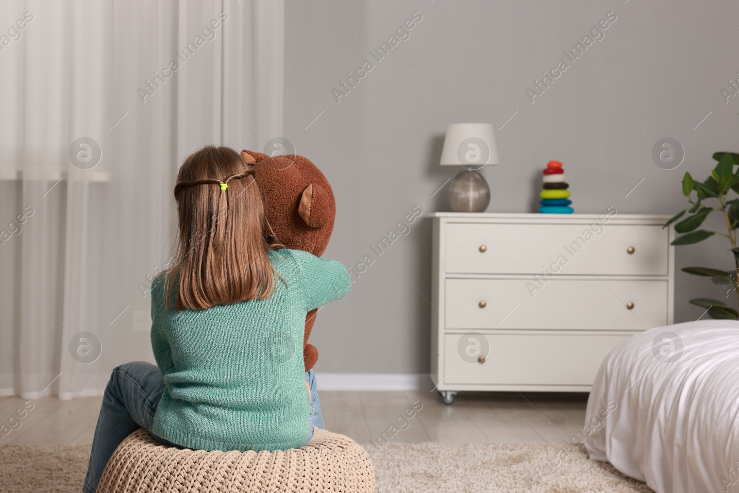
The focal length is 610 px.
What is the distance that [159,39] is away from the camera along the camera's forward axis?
277cm

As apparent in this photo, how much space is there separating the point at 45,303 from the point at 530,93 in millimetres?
2521

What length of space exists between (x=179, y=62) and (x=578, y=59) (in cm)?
195

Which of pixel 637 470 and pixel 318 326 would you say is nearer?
pixel 637 470

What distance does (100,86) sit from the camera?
277 cm

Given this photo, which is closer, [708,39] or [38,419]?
[38,419]

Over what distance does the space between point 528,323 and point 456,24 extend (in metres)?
1.52

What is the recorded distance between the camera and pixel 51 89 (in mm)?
2763

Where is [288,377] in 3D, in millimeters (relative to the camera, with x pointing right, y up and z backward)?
(-136, -218, -1021)

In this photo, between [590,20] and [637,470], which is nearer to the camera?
[637,470]

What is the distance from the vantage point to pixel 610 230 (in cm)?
273

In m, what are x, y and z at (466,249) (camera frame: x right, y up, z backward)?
(0.44, -0.01, -2.74)

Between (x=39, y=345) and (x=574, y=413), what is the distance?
242 cm

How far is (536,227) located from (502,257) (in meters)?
0.20

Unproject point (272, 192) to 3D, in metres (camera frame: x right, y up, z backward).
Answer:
(-0.19, 0.11, -1.19)

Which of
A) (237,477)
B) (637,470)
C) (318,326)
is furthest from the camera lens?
(318,326)

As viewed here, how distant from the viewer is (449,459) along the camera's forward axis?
2.00m

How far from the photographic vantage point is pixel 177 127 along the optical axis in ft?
9.12

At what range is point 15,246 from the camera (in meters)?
2.77

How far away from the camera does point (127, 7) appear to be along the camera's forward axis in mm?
2763

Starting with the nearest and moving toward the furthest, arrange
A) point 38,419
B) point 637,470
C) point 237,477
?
point 237,477, point 637,470, point 38,419

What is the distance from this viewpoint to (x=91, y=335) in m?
2.77

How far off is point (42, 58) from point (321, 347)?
184 cm
